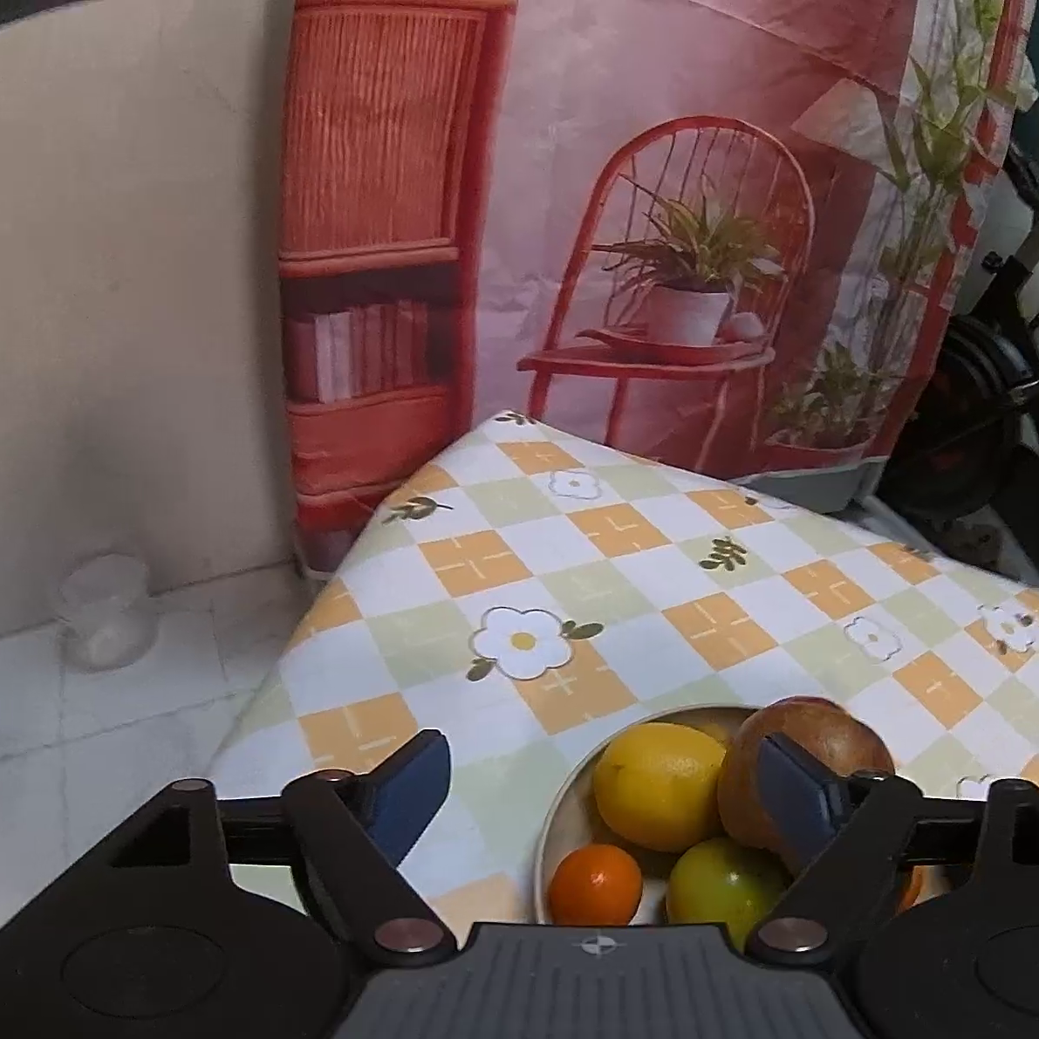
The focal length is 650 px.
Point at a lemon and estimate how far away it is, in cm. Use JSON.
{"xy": [654, 781], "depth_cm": 24.0}
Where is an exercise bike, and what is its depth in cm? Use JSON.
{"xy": [960, 457], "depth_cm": 130.2}
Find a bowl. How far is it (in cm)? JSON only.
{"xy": [571, 823], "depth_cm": 25.4}
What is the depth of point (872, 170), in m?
0.802
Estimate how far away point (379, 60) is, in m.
0.422
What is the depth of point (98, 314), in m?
0.638
